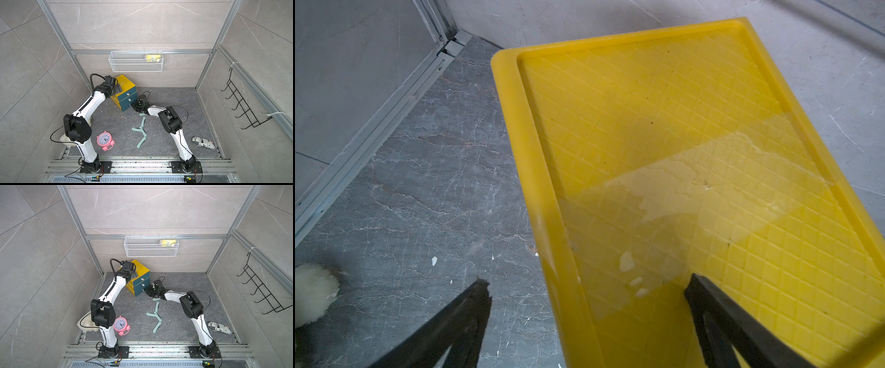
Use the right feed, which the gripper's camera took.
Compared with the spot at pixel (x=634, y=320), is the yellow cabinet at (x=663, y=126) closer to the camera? No
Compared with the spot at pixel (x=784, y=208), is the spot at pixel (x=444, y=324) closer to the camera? Yes
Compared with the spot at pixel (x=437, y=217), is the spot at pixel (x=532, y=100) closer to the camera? Yes
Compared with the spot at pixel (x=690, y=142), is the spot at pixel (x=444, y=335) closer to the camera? Yes
